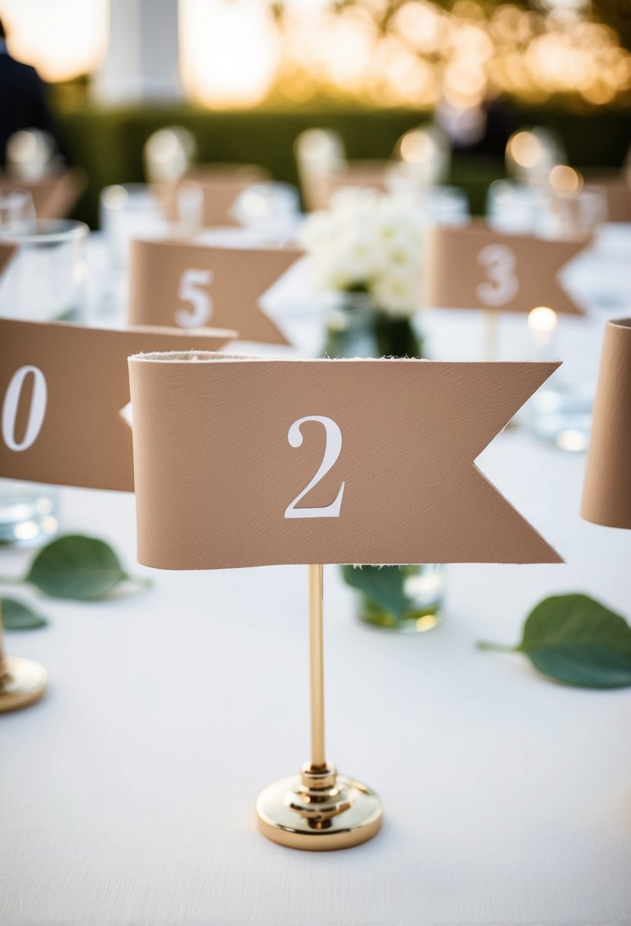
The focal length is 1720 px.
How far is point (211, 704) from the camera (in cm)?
78.8
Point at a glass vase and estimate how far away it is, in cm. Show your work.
Location: (368, 330)
Edges: (326, 318), (422, 344)
Apparent span = √((422 − 326)² + (344 − 318)²) = 99 px
Real span ≈ 6.0 cm
Distance = focal length × real span / apparent span = 1720 × 6.0 / 99 = 104.2 cm
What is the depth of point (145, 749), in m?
0.755
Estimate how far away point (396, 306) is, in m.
1.037
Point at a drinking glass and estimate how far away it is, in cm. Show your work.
Location: (129, 218)
Edges: (113, 268), (140, 183)
Apparent span = √((140 − 113)² + (268 − 183)²) = 89 px
Real span ≈ 8.1 cm
Distance = focal length × real span / apparent span = 1720 × 8.1 / 89 = 156.5 cm
